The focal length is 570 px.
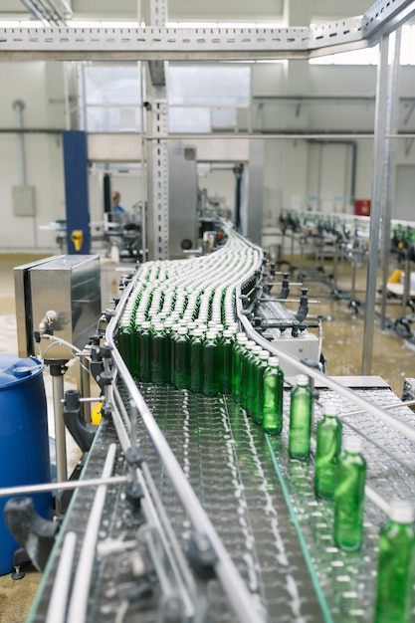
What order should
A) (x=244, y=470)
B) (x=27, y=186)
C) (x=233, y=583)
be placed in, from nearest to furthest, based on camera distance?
1. (x=233, y=583)
2. (x=244, y=470)
3. (x=27, y=186)

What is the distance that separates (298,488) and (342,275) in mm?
10095

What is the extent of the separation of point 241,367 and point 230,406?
0.13 m

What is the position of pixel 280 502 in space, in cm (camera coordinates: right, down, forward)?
(15, 40, 120)

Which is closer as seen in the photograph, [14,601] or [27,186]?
[14,601]

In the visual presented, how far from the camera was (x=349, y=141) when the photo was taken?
42.6ft

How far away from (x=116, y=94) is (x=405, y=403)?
18.8 feet

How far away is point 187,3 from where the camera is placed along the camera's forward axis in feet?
37.8

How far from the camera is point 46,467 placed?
2408 millimetres

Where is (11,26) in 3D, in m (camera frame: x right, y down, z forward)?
(-0.88, -1.28, 2.54)

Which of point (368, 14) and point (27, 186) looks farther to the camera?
point (27, 186)

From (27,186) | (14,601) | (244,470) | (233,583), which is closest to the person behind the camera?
(233,583)

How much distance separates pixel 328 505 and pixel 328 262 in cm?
1213

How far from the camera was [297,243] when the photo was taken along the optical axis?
1449 cm

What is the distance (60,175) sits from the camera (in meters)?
13.0

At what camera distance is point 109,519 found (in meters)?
1.08

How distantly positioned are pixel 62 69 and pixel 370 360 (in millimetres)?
11681

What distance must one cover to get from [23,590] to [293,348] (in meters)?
1.45

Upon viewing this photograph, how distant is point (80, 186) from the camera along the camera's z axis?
4.52 m

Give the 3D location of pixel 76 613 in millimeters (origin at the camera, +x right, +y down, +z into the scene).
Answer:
(-170, 391, 735)

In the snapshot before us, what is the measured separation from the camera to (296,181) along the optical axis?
12992 mm

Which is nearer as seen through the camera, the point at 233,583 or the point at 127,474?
the point at 233,583

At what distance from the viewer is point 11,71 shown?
500 inches
